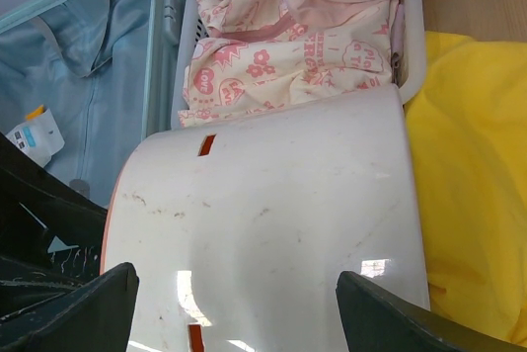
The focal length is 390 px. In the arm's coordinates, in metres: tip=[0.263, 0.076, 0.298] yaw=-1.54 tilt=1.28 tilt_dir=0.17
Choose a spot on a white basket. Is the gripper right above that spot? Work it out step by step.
White basket: at (414, 60)
Where the gripper would land: (265, 295)
Error right in the picture ≈ 0.097 m
Error up in the picture ≈ 0.223 m
Picture right, in the arm's axes = (cos(yaw), sin(yaw)) = (cos(-1.54), sin(-1.54)) = (0.031, -1.000)
Picture up, in the arm's axes = (-sin(yaw), cos(yaw)) = (1.000, 0.031)
Move = error right · picture right + error up · picture up = 0.097 · (0.031, -1.000) + 0.223 · (1.000, 0.031) = (0.226, -0.090) m
Goal = tip + move = (0.263, 0.076) + (0.226, -0.090) = (0.489, -0.014) m
Length of the move = √(0.226² + (-0.090)²) = 0.243 m
Lined up (within 0.02 m)? 0.243 ≥ 0.02, so no
